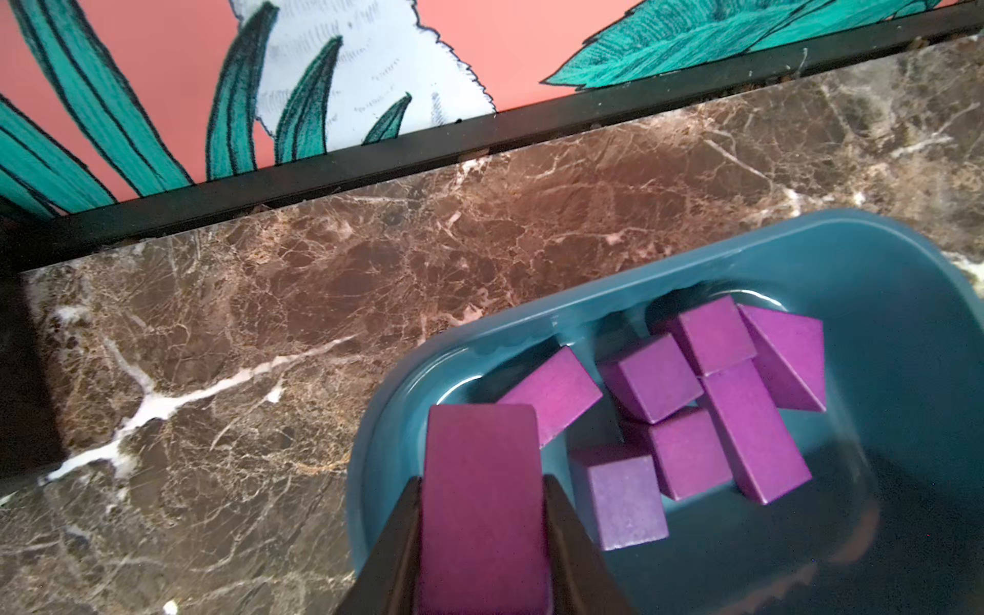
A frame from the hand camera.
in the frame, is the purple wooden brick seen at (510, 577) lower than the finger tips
yes
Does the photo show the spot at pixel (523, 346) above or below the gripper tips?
above
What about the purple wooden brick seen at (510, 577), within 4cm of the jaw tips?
yes
